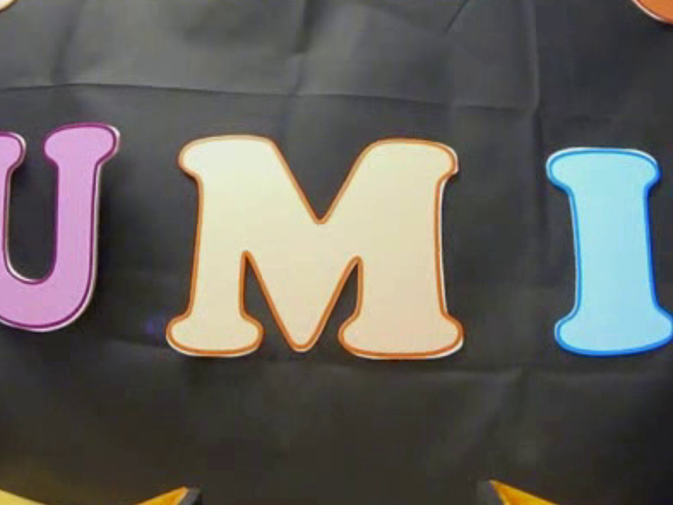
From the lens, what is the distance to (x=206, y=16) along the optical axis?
75.8 cm

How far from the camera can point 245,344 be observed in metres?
0.68

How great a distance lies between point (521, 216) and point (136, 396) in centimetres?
58.0

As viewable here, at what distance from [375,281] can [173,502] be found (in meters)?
0.55

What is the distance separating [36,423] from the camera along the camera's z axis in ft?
2.22

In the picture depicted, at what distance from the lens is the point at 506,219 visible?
70.2cm

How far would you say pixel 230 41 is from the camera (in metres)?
0.75

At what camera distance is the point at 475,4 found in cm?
76.1

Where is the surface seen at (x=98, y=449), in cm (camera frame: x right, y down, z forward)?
(-33.3, 31.2, 67.7)

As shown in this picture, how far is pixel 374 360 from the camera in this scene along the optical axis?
0.68m

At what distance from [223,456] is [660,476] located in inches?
24.60

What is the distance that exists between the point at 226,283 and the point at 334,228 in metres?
0.16

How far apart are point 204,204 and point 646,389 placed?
65.9cm

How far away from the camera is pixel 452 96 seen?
2.421 ft

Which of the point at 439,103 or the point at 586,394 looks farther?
the point at 439,103

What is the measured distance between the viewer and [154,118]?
717 millimetres

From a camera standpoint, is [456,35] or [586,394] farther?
[456,35]

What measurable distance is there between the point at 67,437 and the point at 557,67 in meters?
0.94

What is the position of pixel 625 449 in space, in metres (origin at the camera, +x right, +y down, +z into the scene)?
(0.397, 0.308, 0.640)

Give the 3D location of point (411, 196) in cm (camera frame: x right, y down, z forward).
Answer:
(9.8, -8.4, 71.1)
